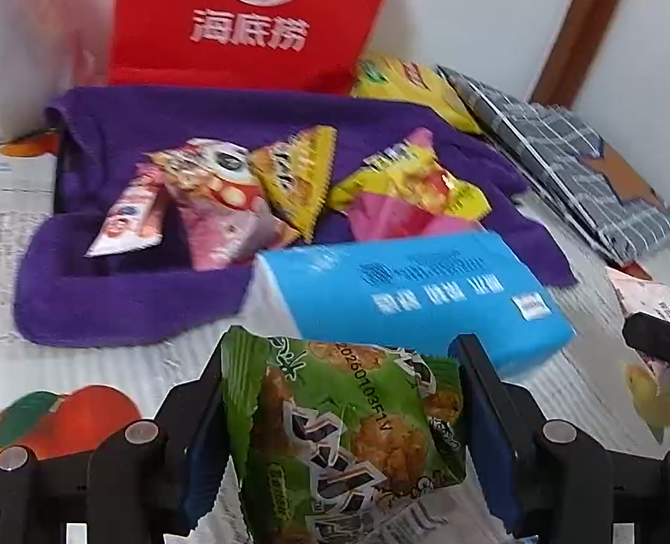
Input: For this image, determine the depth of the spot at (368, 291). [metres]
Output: Roughly 0.197m from the viewpoint.
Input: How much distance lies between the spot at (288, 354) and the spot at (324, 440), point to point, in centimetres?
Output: Roughly 2.0cm in a straight line.
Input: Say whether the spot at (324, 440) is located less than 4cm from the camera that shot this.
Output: nope
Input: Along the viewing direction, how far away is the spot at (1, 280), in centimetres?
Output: Roughly 20.4cm.
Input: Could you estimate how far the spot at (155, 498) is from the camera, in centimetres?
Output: The camera is 6.7cm from the spot at (155, 498).
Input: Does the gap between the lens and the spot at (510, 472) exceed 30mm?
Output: yep
